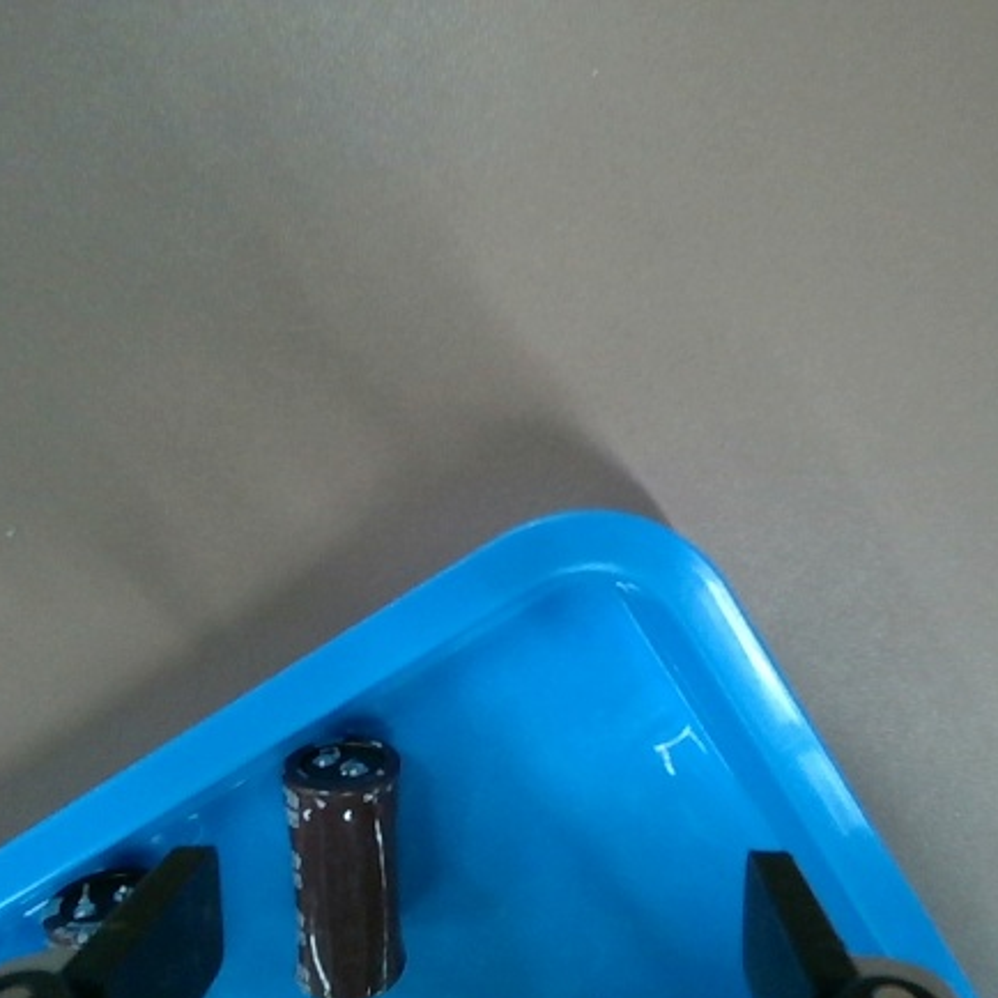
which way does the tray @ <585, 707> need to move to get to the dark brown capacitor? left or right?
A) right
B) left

B) left

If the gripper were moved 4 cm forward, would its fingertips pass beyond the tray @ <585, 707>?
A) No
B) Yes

A) No

